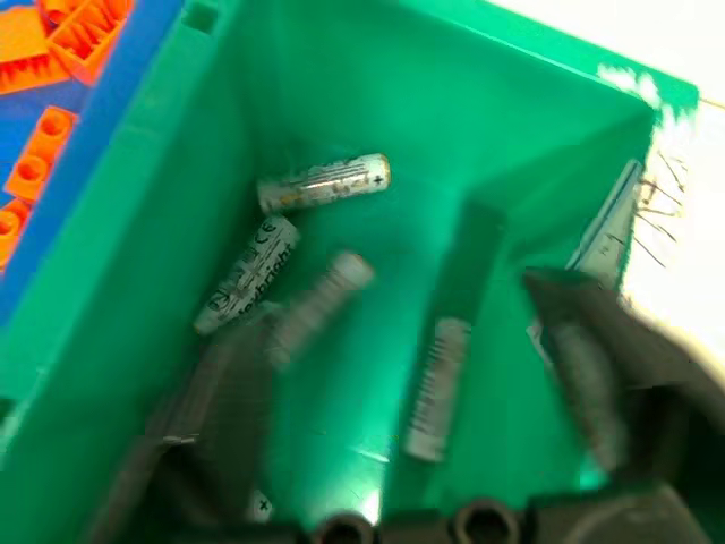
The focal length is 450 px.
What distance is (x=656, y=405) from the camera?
0.067m

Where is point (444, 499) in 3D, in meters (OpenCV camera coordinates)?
(0.031, 0.079, 0.154)

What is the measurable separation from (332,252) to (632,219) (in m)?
0.106

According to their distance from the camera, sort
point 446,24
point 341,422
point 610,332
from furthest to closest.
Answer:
1. point 341,422
2. point 446,24
3. point 610,332

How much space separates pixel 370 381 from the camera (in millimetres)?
175

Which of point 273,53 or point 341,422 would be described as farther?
point 341,422

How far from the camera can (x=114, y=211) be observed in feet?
0.293

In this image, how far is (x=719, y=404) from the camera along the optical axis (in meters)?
0.061

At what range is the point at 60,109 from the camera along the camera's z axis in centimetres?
15.6

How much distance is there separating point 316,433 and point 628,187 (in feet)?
0.428

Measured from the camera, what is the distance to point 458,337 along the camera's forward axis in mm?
177

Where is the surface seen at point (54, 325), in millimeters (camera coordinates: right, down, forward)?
(-56, 10, 82)

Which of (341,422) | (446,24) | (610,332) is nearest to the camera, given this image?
(610,332)

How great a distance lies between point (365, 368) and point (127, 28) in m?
0.134

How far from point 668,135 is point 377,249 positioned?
0.104 metres

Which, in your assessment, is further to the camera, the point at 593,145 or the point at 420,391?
the point at 420,391

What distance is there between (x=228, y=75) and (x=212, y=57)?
0.010m

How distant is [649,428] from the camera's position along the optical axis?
0.219 ft

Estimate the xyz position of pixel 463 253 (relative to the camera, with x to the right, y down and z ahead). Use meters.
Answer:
(0.045, -0.008, 0.187)

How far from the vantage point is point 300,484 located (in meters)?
0.164

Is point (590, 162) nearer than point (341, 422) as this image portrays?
Yes

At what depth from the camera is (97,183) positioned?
0.090 m

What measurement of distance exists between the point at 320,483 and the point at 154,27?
15.6 cm
